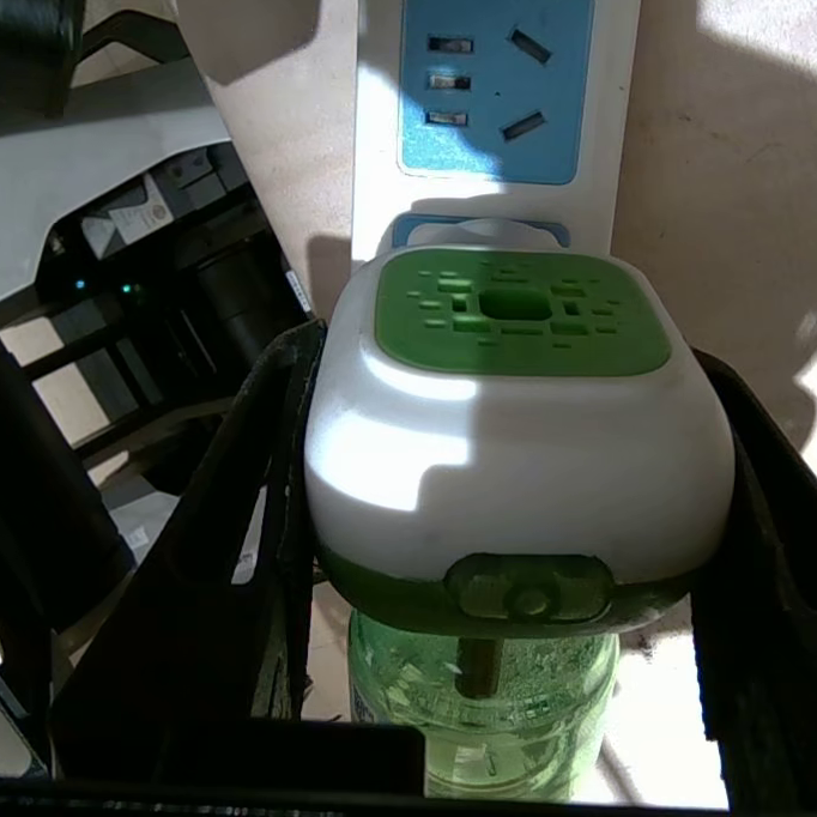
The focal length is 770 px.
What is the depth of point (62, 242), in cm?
77.7
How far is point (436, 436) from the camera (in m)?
0.083
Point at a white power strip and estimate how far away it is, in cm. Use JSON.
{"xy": [413, 192], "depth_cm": 15.9}
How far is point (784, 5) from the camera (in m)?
0.162
